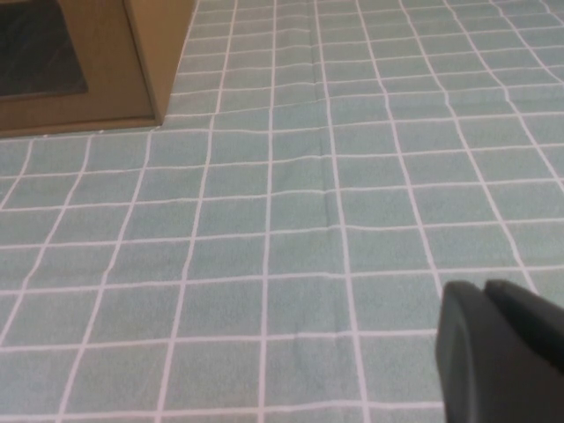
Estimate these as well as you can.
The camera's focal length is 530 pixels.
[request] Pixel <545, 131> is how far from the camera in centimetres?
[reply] about 38.8 cm
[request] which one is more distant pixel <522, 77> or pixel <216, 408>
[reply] pixel <522, 77>
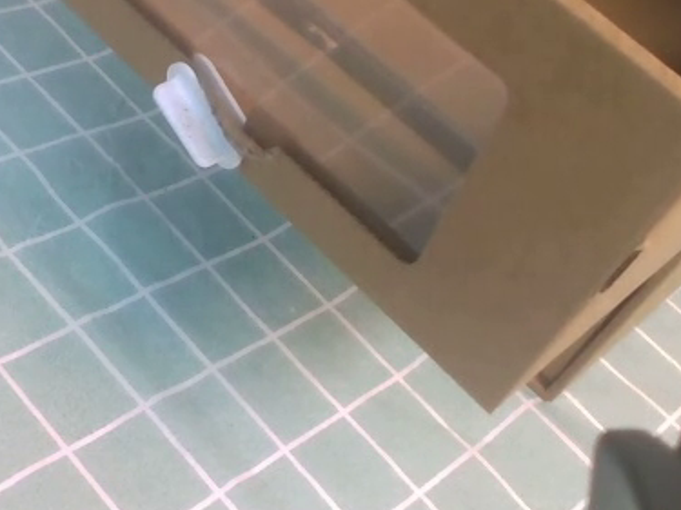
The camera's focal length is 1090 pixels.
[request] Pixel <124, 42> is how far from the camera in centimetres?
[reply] about 36.4 cm
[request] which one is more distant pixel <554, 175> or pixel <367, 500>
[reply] pixel <367, 500>
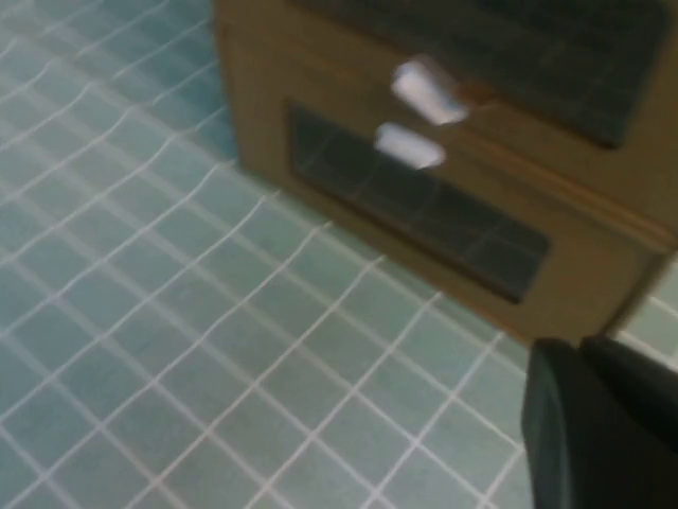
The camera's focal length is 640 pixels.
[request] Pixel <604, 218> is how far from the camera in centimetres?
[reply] about 30.9 cm
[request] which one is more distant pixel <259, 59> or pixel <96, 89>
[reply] pixel <96, 89>
